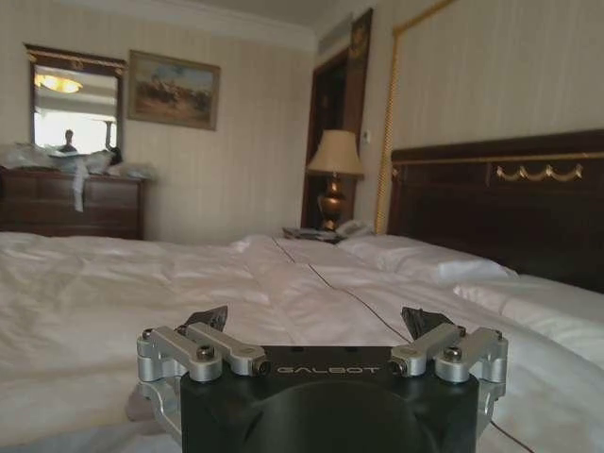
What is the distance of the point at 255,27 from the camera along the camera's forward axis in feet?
12.01

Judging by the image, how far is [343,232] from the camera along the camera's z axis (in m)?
2.46

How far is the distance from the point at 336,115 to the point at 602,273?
307.0cm

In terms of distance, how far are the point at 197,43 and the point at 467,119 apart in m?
2.76

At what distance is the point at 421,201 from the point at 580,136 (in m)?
0.88

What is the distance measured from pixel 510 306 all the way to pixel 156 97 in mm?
3424

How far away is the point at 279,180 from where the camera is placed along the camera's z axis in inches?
156.28

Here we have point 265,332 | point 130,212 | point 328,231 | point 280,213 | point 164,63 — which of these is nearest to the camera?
point 265,332

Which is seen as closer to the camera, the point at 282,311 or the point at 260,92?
the point at 282,311

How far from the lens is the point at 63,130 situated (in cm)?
321.0

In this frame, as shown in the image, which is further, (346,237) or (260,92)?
(260,92)

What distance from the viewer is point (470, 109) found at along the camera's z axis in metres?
1.81

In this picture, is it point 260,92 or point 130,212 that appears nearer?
point 130,212

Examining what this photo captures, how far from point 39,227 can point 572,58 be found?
136.43 inches

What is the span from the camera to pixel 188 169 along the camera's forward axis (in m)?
3.65

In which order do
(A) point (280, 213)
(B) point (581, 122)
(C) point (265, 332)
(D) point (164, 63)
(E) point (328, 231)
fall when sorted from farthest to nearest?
(A) point (280, 213) → (D) point (164, 63) → (E) point (328, 231) → (B) point (581, 122) → (C) point (265, 332)

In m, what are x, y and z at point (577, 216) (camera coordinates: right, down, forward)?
(0.972, -0.046, 1.271)

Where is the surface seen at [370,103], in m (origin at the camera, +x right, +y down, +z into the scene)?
(0.545, -0.944, 2.748)

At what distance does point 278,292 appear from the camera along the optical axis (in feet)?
3.38

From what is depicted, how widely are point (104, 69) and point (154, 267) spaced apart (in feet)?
9.09

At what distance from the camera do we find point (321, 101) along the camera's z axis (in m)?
3.86

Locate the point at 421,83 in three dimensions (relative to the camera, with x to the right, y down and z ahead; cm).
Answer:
(74.0, -87.4, 219.1)

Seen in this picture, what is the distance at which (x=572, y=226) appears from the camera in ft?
4.21
